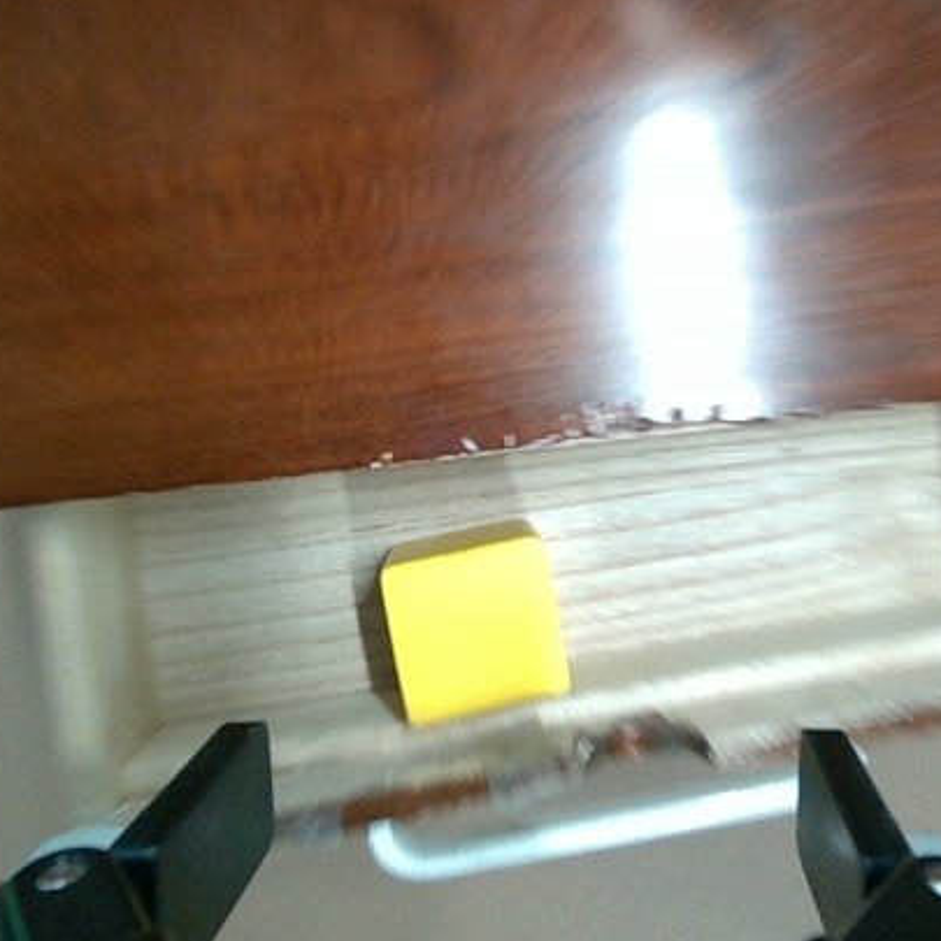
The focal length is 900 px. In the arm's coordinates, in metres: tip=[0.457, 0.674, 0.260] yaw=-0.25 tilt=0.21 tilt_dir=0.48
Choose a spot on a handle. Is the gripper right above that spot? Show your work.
Handle: at (575, 828)
Where the gripper would land: (503, 618)
Gap right in the image ≈ 0.022 m
Gap up in the image ≈ -0.070 m
Image right, in the arm's axes = (cos(yaw), sin(yaw)) = (cos(-0.25), sin(-0.25)) = (0.969, -0.247)
Image up, in the arm's axes = (-sin(yaw), cos(yaw)) = (0.247, 0.969)
Move = gap right · image right + gap up · image up = 0.022 · (0.969, -0.247) + (-0.070) · (0.247, 0.969) = (0.004, -0.073) m
Goal = tip + move = (0.457, 0.674) + (0.004, -0.073) = (0.461, 0.601) m
Distance to move = √(0.004² + (-0.073)²) = 0.073 m
Lined up (within 0.02 m)? 0.073 ≥ 0.02, so no
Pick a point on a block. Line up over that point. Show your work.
Block: at (472, 619)
Where the gripper would land: (503, 618)
Gap right in the image ≈ -0.009 m
Gap up in the image ≈ 0.001 m
Image right, in the arm's axes = (cos(yaw), sin(yaw)) = (cos(-0.25), sin(-0.25)) = (0.969, -0.247)
Image up, in the arm's axes = (-sin(yaw), cos(yaw)) = (0.247, 0.969)
Move = gap right · image right + gap up · image up = -0.009 · (0.969, -0.247) + 0.001 · (0.247, 0.969) = (-0.008, 0.003) m
Goal = tip + move = (0.457, 0.674) + (-0.008, 0.003) = (0.449, 0.677) m
Distance to move = √((-0.008)² + 0.003²) = 0.009 m
Already lined up (within 0.02 m)? 0.009 < 0.02, so yes
